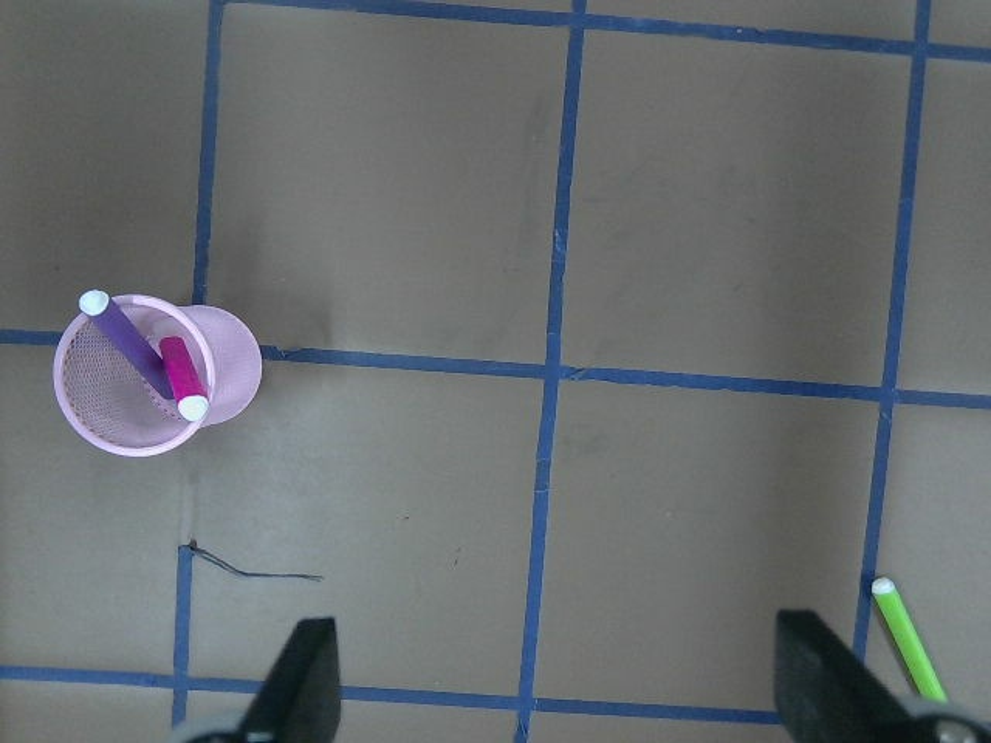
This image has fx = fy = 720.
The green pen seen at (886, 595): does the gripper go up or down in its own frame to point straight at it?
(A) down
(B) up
(A) down
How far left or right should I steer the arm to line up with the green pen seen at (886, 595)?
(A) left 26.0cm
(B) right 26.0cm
(B) right 26.0cm
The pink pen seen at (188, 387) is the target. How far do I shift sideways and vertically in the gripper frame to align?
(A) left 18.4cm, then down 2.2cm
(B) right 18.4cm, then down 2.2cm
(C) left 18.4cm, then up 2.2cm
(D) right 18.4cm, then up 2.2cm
(C) left 18.4cm, then up 2.2cm
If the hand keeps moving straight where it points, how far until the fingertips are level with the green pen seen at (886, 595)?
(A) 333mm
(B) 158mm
(A) 333mm
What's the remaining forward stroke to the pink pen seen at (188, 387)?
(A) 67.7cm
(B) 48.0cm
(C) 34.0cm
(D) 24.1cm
(D) 24.1cm
